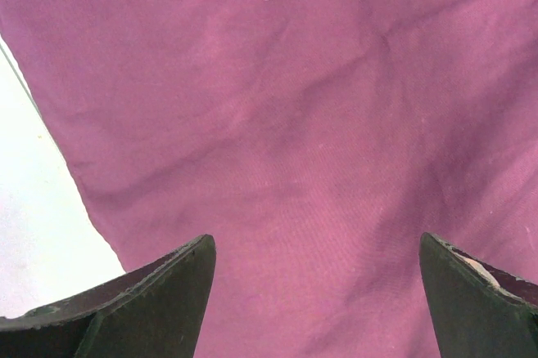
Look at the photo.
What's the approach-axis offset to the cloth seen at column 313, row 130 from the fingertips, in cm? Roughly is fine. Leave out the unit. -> 14
